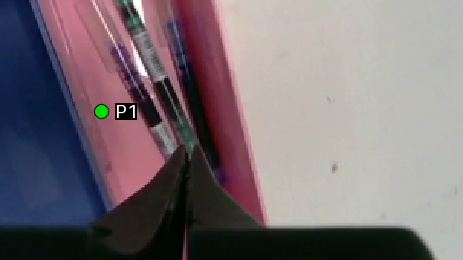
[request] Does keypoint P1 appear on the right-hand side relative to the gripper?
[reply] No
